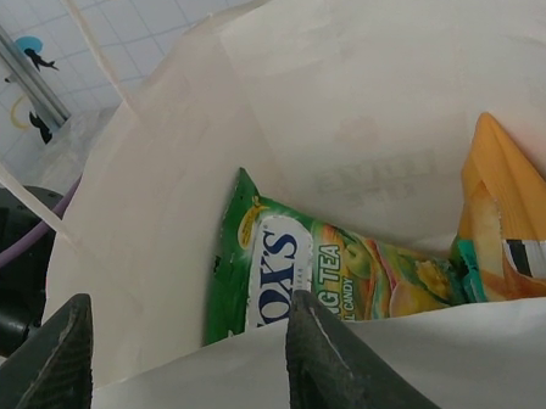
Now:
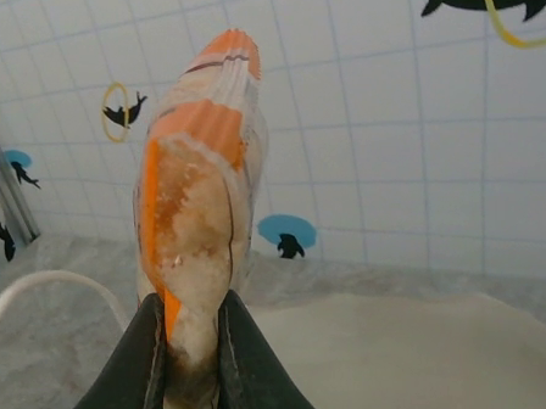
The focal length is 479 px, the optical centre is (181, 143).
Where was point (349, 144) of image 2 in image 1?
out of view
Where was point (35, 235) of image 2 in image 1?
[66, 117]
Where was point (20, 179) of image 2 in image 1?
[37, 66]
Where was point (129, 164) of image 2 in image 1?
[133, 17]
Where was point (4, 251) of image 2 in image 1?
[41, 137]
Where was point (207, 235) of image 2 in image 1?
moved
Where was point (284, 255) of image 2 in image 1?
hidden
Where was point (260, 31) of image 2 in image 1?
out of view
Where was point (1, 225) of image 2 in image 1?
[32, 114]
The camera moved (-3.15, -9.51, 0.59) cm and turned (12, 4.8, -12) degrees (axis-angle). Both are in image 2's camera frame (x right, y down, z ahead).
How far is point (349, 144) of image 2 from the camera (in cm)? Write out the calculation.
In image 1: out of view, so can't triangulate
Depth by eye: about 59.3 cm
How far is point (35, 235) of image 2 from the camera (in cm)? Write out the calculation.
In image 1: (66, 117)
Lens distortion: small
With the camera's turn undone = (66, 117) rotated by (-12, -4.8, 12) degrees = (20, 189)
Parallax in y = 189 - 235 = -46 px
Pixels from centre = 189 - 143 = 46 px
Depth = (focal length * move down - pixels from centre * move ahead) / parallax = (479 * (-9.51) - 46 * 0.59) / (-46) = (-4555.29 - 27.14) / (-46) = -4582.43 / (-46) = 99.6 cm
